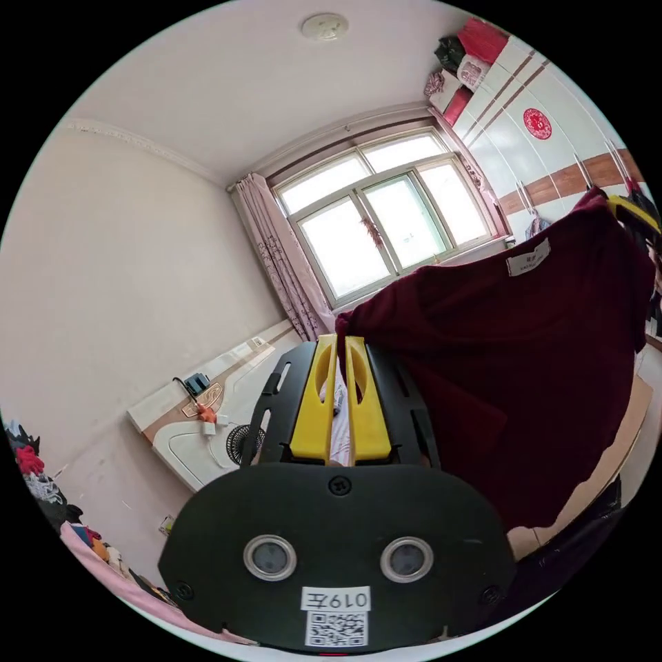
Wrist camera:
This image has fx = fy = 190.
the spot at 245,401 z-depth = 4 ft
the spot at 249,259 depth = 7 ft
the spot at 432,218 / the spot at 245,401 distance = 10 ft
the spot at 280,213 distance to camera = 7 ft
the spot at 418,223 camera distance = 7 ft
depth of the spot at 432,218 = 7 ft
depth to the spot at 364,279 = 9 ft
